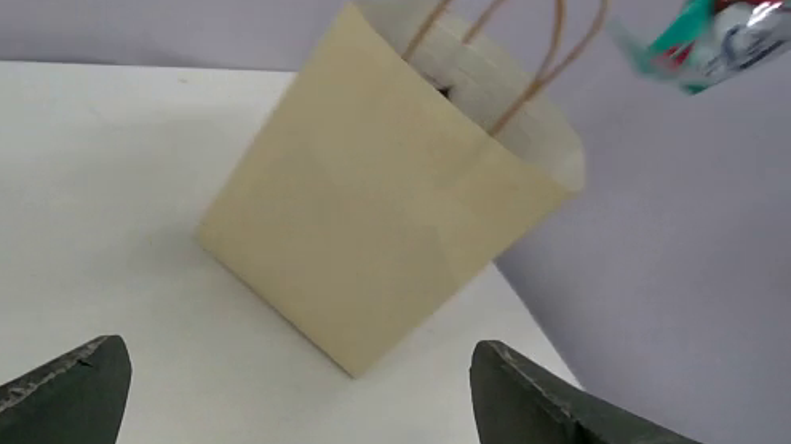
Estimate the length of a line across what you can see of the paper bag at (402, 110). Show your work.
Real size ~ 19.6 cm
Endpoints: (321, 40), (534, 224)
Size in the image = sqrt((534 - 321)**2 + (224 - 40)**2) = 281 px
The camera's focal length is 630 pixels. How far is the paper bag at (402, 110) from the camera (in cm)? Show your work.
Distance from the camera = focal length * real size / size in the image = 630 * 19.6 / 281 = 43.9 cm
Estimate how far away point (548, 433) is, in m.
0.098
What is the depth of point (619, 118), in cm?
75.2
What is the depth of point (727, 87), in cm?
67.5
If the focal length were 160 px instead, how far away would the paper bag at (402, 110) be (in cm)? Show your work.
Distance from the camera = focal length * real size / size in the image = 160 * 19.6 / 281 = 11.2 cm
